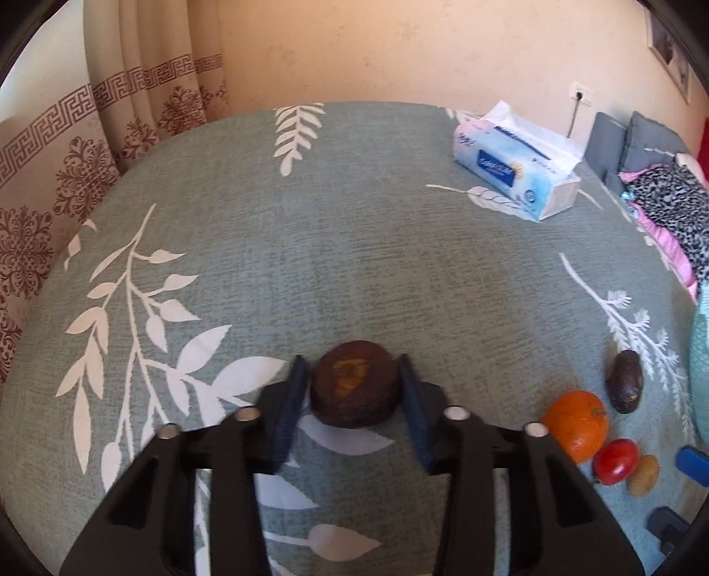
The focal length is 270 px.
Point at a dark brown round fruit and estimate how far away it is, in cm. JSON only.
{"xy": [355, 388], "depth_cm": 10.1}
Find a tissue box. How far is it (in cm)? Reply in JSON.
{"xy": [543, 184], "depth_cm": 17.8}
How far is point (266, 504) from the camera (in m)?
0.09
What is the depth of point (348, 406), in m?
0.10
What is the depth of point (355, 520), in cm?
8.3
